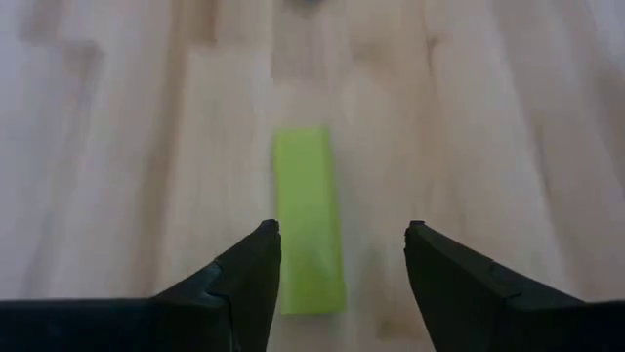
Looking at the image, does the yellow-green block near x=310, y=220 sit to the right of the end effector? no
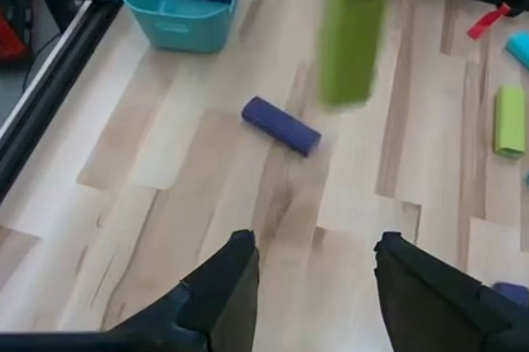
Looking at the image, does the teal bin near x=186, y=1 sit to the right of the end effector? no
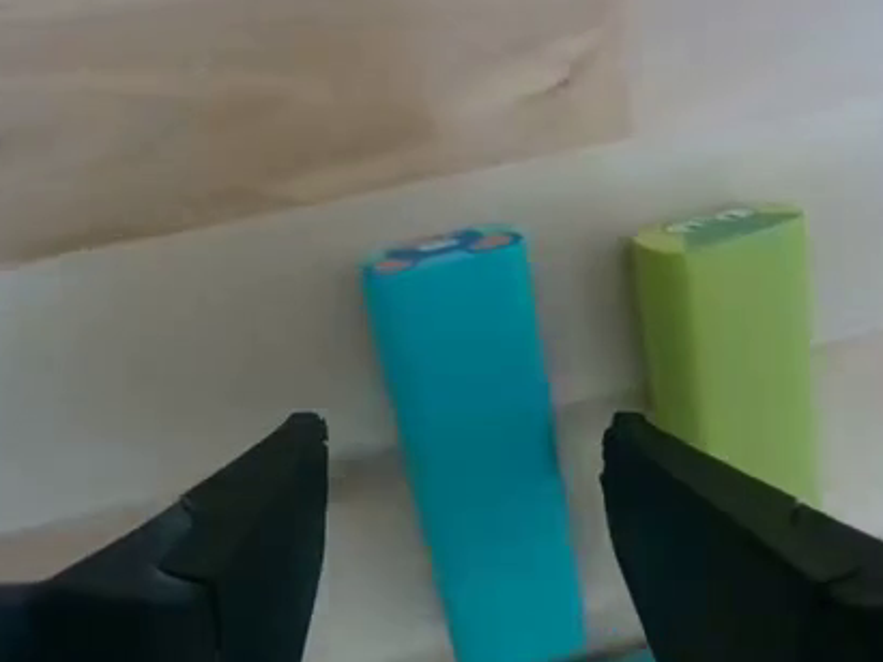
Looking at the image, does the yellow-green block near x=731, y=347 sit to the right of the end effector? yes
